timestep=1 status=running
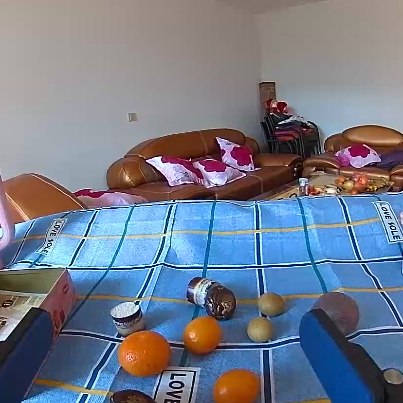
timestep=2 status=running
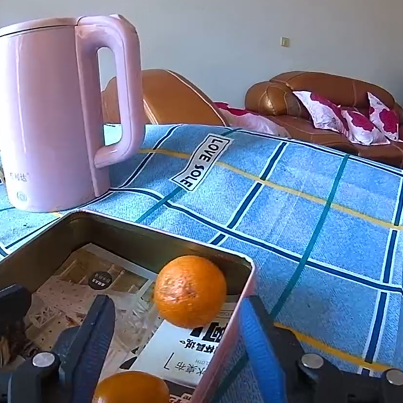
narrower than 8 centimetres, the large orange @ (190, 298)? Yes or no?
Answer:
Yes
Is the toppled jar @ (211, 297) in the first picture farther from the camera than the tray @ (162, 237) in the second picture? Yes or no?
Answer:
Yes
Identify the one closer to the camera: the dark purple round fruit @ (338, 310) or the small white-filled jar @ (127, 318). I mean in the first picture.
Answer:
The dark purple round fruit
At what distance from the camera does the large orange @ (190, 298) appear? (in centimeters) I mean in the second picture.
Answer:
About 17.1 centimetres
